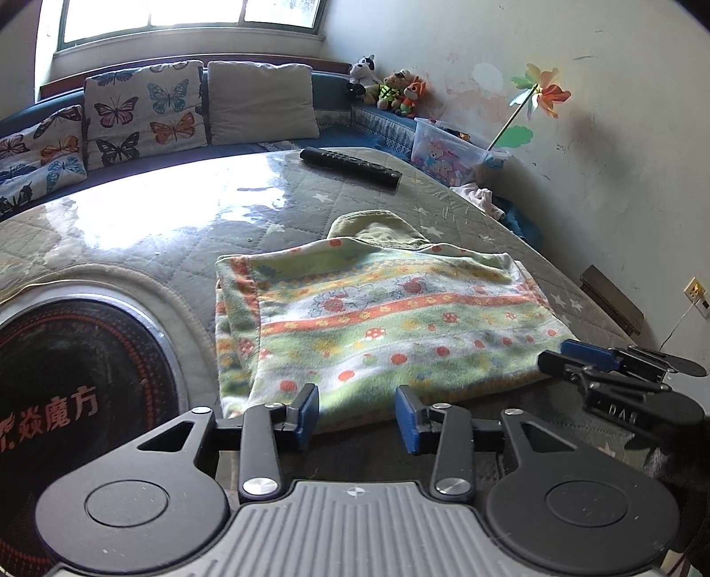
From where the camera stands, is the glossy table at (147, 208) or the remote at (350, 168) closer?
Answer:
The glossy table.
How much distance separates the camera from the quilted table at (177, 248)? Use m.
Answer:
0.272 meters.
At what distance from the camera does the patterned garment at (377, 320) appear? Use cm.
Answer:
23.0 centimeters.
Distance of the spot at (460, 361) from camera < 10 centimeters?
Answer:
No.
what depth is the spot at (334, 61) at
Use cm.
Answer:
182.1 centimeters.
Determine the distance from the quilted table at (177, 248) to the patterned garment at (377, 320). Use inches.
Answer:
7.8 inches.
